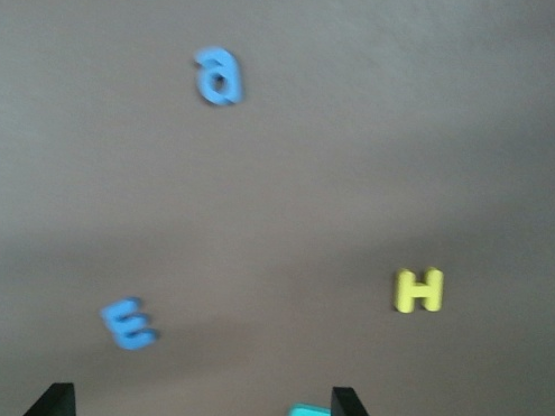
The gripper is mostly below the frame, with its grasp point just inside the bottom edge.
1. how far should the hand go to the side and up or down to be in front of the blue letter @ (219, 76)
Right 0.3cm; up 15.8cm.
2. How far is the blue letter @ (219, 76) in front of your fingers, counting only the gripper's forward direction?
12.5cm.
